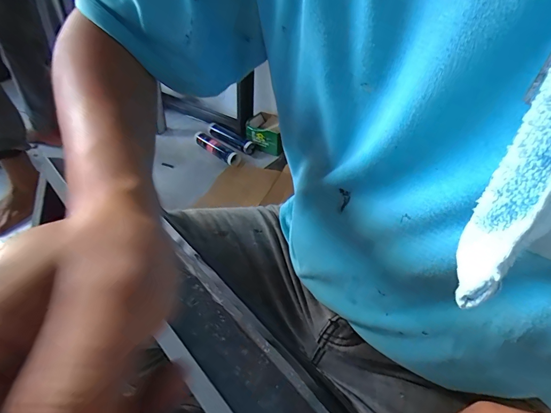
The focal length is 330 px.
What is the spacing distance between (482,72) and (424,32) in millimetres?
35

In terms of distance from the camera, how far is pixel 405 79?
0.185 m

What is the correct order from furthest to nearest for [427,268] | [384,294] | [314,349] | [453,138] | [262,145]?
1. [262,145]
2. [314,349]
3. [384,294]
4. [427,268]
5. [453,138]

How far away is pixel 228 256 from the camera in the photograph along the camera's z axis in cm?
35.7

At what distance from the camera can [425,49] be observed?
16.8 cm

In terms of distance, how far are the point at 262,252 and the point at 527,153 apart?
274mm

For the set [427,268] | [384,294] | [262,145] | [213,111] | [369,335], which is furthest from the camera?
[213,111]

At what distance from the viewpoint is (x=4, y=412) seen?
7.5 centimetres

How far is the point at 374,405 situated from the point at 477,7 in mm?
287

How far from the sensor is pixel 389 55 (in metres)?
0.188

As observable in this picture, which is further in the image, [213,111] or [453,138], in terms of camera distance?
[213,111]

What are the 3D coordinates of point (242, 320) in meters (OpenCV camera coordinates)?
(-0.024, 0.080, 0.236)

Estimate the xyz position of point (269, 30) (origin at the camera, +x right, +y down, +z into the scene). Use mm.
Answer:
(-4, -131, 249)

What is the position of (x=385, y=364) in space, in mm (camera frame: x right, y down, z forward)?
(97, 139, 295)

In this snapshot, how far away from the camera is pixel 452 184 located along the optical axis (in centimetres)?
19.0

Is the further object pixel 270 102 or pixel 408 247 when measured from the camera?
pixel 270 102

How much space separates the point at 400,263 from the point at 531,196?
0.104 metres

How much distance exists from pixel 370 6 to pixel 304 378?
216 millimetres

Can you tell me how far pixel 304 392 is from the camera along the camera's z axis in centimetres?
20.8

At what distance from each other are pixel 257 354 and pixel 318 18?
0.215 metres

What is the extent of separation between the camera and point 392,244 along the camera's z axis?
0.763 feet

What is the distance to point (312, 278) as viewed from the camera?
0.319m

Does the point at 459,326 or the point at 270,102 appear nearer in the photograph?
the point at 459,326
